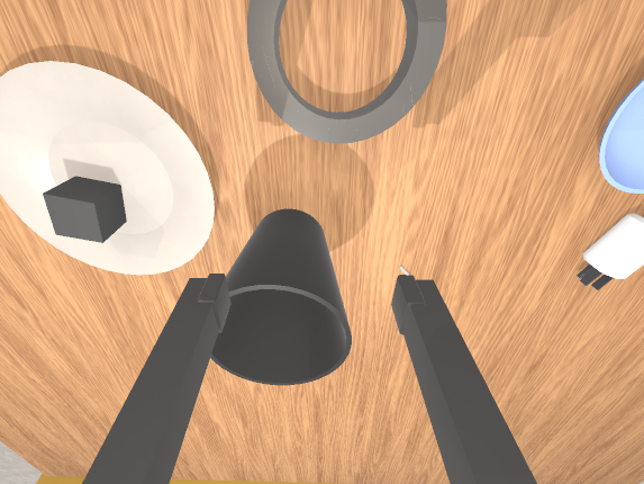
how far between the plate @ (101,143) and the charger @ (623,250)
395 mm

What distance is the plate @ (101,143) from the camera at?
202 mm

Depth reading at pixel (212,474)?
539 mm

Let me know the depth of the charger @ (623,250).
235 mm

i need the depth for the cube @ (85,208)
194 mm

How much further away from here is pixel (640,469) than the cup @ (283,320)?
288 mm

